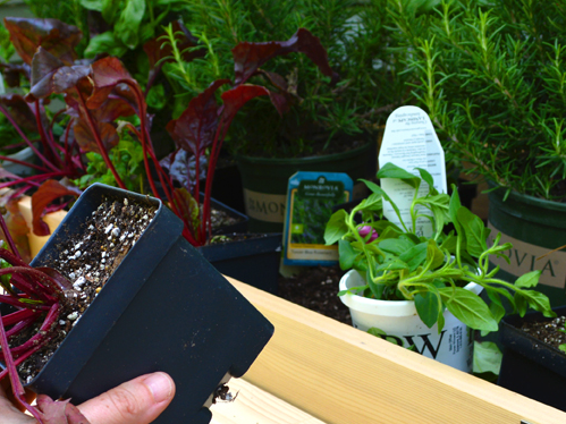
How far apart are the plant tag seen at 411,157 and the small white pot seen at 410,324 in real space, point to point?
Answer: 0.143 meters
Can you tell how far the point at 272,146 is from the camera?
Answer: 1.058 meters
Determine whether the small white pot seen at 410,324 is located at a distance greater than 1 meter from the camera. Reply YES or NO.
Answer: NO
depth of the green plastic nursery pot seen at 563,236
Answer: 0.782 meters
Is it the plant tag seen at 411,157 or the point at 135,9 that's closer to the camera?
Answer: the plant tag seen at 411,157
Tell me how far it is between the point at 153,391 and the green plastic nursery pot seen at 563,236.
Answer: 0.402 meters
